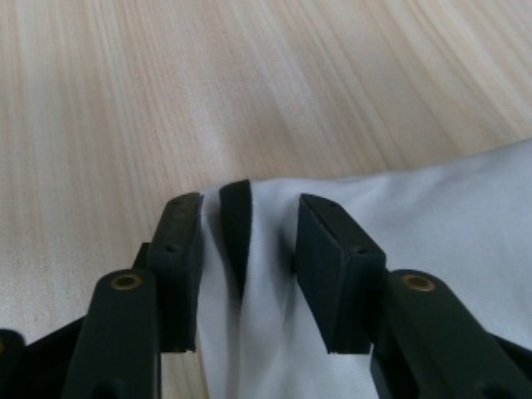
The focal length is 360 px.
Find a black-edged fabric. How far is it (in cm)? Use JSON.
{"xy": [235, 193], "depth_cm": 9.7}
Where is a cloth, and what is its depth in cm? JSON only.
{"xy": [464, 220], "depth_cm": 11.6}
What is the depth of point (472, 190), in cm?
12.2
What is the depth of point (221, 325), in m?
0.087
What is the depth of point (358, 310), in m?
0.072
